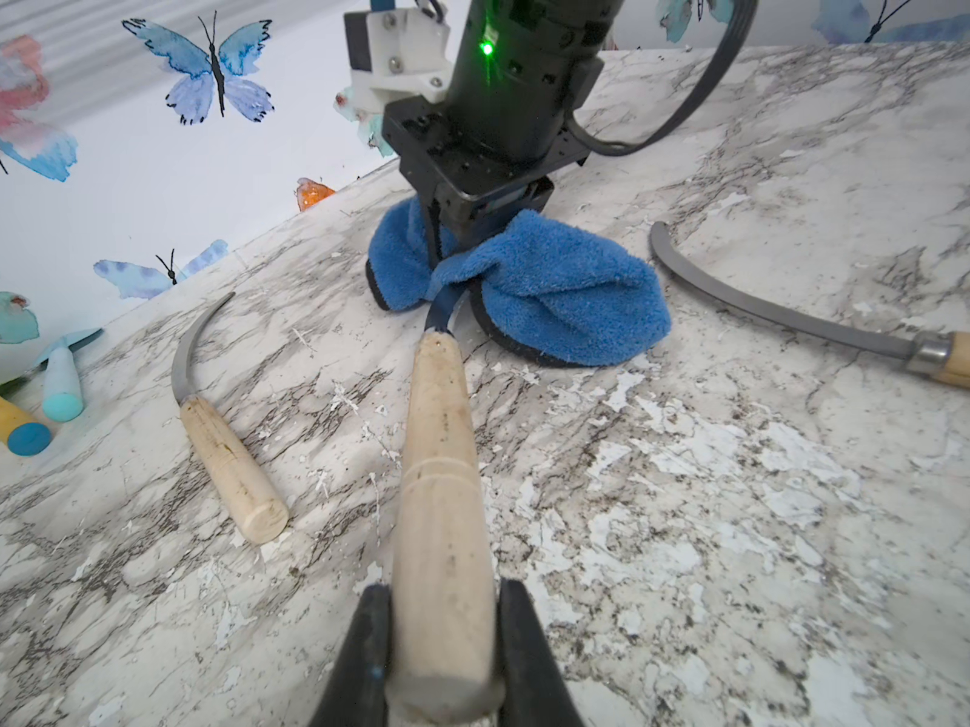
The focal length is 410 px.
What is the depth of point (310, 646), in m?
0.174
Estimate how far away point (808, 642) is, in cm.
13.4
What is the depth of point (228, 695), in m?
0.171
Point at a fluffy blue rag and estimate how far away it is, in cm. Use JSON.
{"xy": [551, 295], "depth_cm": 20.8}
